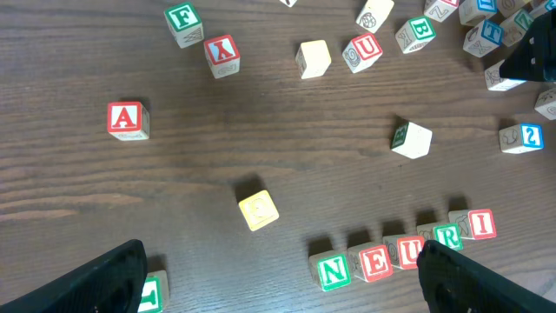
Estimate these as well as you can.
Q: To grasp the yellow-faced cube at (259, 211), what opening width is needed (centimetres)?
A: 3.0 cm
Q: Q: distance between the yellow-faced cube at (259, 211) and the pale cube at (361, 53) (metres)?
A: 0.213 m
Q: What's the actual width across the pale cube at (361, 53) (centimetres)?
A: 4.2 cm
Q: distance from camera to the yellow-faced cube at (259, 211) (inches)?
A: 10.6 in
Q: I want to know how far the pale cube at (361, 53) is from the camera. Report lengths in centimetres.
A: 32.5 cm
